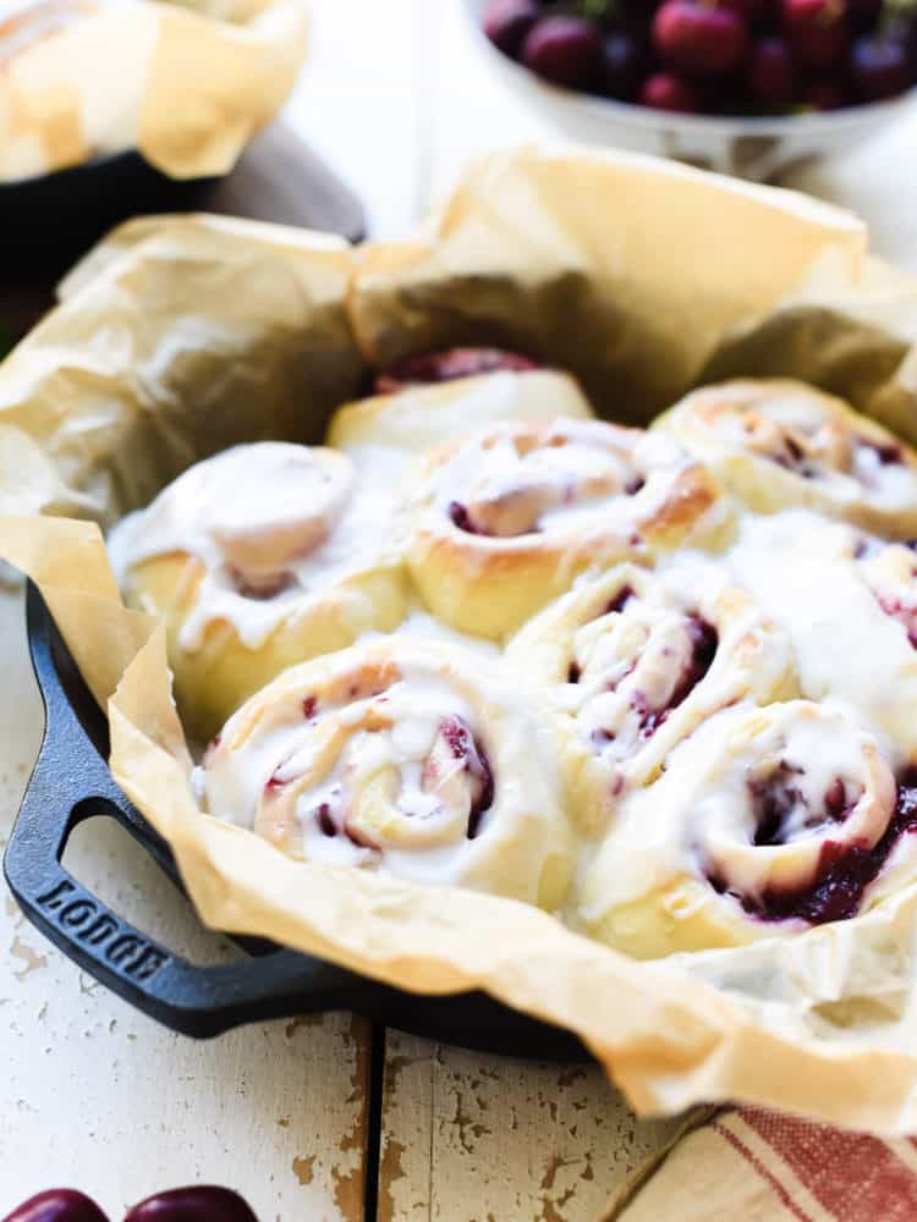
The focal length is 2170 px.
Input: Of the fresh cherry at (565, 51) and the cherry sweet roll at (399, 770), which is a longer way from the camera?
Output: fresh cherry
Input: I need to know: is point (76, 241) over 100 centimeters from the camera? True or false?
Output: false
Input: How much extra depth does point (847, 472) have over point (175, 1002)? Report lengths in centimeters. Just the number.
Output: 13.5
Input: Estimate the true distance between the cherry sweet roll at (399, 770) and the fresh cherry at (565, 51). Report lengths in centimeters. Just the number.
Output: 28.4
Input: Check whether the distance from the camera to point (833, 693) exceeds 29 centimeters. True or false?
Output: true
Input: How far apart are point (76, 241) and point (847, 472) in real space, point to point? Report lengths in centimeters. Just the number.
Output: 24.3
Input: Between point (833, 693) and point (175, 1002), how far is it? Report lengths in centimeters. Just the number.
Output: 16.3
